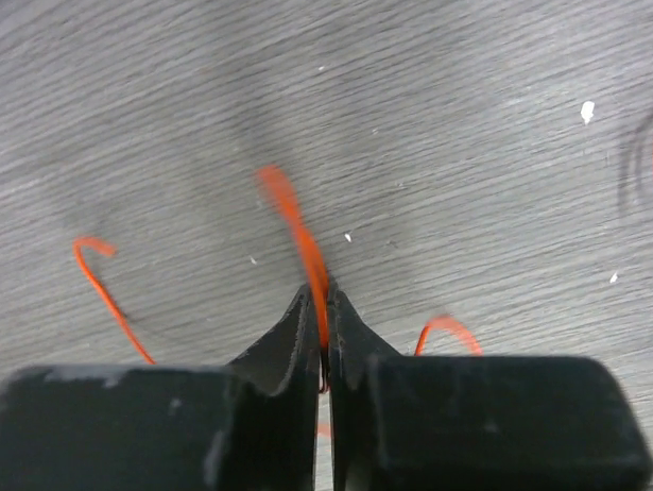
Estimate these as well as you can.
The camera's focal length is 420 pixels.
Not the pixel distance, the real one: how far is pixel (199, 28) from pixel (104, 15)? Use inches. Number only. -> 1.0
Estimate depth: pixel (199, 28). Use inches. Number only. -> 4.5
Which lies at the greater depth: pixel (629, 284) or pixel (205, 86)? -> pixel (629, 284)
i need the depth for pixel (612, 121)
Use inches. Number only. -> 4.7
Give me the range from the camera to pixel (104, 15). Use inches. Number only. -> 4.5
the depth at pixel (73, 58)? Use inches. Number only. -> 4.7
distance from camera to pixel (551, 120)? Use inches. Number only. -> 4.7
